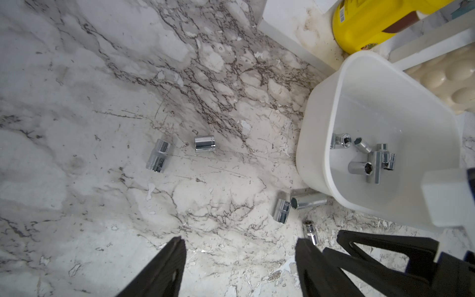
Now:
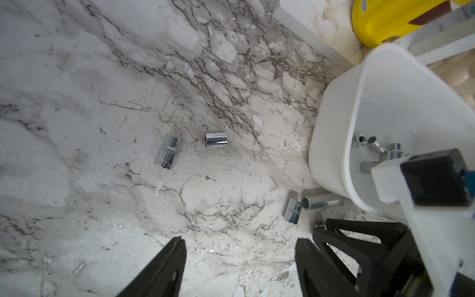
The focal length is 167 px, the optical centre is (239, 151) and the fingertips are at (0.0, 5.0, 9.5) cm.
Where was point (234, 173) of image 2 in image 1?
[224, 175]
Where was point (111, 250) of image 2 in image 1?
[106, 251]
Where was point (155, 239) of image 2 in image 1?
[148, 240]
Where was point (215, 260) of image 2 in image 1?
[207, 260]
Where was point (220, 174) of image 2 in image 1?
[210, 177]
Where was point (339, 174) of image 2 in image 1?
[321, 174]
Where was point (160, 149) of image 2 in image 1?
[151, 153]
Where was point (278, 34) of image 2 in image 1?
[263, 44]
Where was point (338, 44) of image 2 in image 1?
[320, 52]
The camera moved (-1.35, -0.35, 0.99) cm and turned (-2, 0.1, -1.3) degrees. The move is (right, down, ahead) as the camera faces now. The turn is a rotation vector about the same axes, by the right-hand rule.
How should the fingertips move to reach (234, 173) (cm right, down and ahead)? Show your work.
In image 1: (224, 175)
Lens distortion: small
Corrected for the turn = (224, 175) rotated by (2, -0.1, 1.3) degrees = (223, 169)
Parallax in x = 223 - 234 = -11 px
Pixels from centre = 223 - 239 = -16 px
Depth = (focal length * move right - pixels from centre * move ahead) / parallax = (167 * (-1.35) - (-16) * 0.99) / (-11) = (-225.45 - (-15.84)) / (-11) = -209.61 / (-11) = 19.1 cm
Right of the camera: about -0.6 cm
Down from the camera: about 2.3 cm
From the fingertips = (right, down, depth) - fingertips = (-0.6, 2.3, 19.1) - (0.0, 5.0, 9.5) = (-0.6, -2.7, 9.6) cm
Between the fingers? no
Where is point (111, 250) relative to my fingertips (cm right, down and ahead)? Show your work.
In image 1: (106, 251)
Lens distortion: small
Corrected for the turn = (106, 251) rotated by (2, -0.1, 1.3) degrees = (106, 240)
Parallax in y = 240 - 250 = -10 px
Pixels from centre = 240 - 151 = 89 px
Depth = (focal length * move down - pixels from centre * move ahead) / parallax = (167 * (-0.35) - 89 * 0.99) / (-10) = (-58.45 - 88.11) / (-10) = -146.56 / (-10) = 14.7 cm
Right of the camera: about -11.3 cm
Down from the camera: about 8.3 cm
From the fingertips = (right, down, depth) - fingertips = (-11.3, 8.3, 14.7) - (0.0, 5.0, 9.5) = (-11.3, 3.3, 5.2) cm
Between the fingers? no
